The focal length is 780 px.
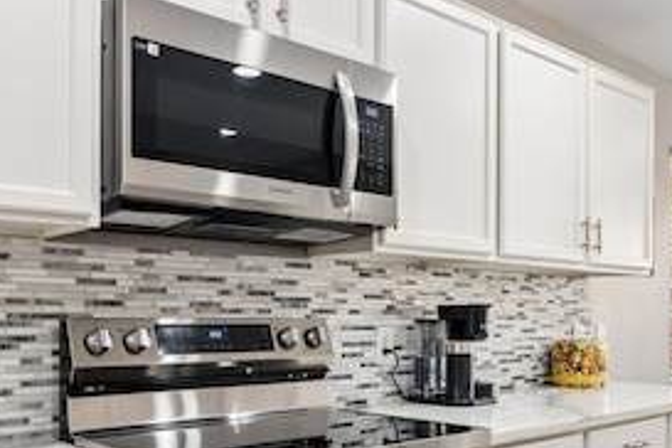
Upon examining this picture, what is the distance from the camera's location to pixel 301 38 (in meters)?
2.09

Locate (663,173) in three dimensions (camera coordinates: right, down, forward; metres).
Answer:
(1.75, -0.26, 4.20)

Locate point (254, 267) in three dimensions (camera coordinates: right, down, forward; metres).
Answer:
(-0.24, 0.13, 2.31)

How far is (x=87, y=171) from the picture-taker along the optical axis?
1.65 meters

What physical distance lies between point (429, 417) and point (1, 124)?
1.39 meters

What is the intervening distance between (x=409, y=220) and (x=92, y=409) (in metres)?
1.04

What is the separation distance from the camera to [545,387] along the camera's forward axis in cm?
324

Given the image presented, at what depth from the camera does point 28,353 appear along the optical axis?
1837 mm

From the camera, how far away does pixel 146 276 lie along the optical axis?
2.07 meters

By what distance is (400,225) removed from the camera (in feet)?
7.49

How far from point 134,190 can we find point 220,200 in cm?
21

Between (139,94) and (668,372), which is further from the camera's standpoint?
(668,372)

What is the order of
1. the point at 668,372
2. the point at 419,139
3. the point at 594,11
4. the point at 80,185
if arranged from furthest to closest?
the point at 668,372 → the point at 594,11 → the point at 419,139 → the point at 80,185

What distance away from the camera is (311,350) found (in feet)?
7.55

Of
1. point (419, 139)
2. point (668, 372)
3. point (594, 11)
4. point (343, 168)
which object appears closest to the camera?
point (343, 168)

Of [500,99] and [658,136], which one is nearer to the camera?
[500,99]

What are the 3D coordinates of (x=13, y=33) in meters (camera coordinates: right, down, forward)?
(-0.63, -0.37, 1.59)

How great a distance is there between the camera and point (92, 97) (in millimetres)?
1682

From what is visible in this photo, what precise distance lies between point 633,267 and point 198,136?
219cm

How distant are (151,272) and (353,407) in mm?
826

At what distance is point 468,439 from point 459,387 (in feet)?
2.16

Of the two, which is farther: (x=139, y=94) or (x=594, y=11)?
(x=594, y=11)

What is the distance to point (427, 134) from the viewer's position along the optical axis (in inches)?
95.0
